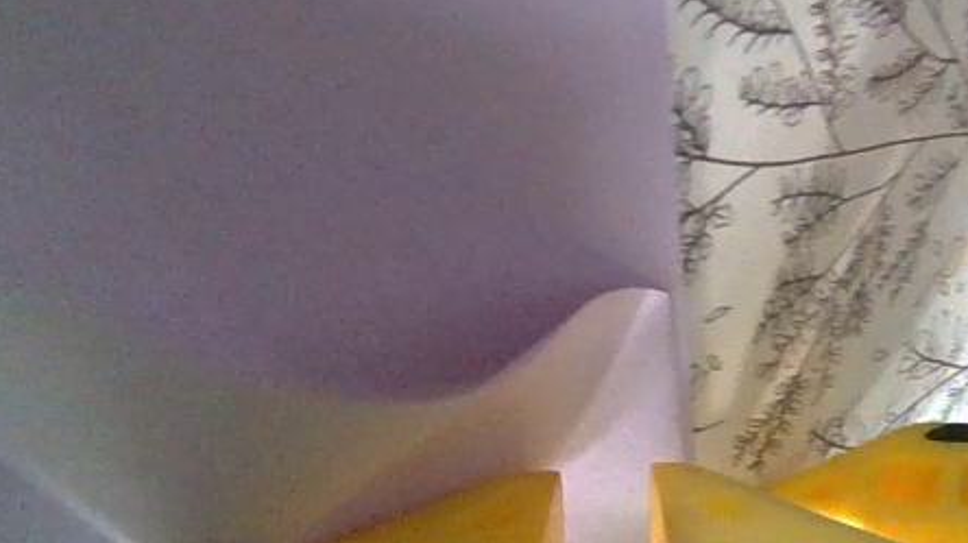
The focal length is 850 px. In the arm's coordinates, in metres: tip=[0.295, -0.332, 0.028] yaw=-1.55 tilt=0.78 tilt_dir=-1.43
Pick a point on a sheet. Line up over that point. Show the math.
Sheet: at (280, 66)
Going straight down, the gripper lands at: (564, 478)
Error right in the image ~ -0.025 m
Error up in the image ~ 0.053 m
Image right, in the arm's axes = (cos(yaw), sin(yaw)) = (cos(-1.55), sin(-1.55)) = (0.021, -1.000)
Image up, in the arm's axes = (-sin(yaw), cos(yaw)) = (1.000, 0.021)
Move = error right * image right + error up * image up = -0.025 * (0.021, -1.000) + 0.053 * (1.000, 0.021) = (0.052, 0.026) m
Goal = tip + move = (0.295, -0.332) + (0.052, 0.026) = (0.347, -0.306) m
Length of the move = sqrt(0.052**2 + 0.026**2) = 0.058 m
Lined up before the move (within 0.02 m)? 0.058 >= 0.02, so no
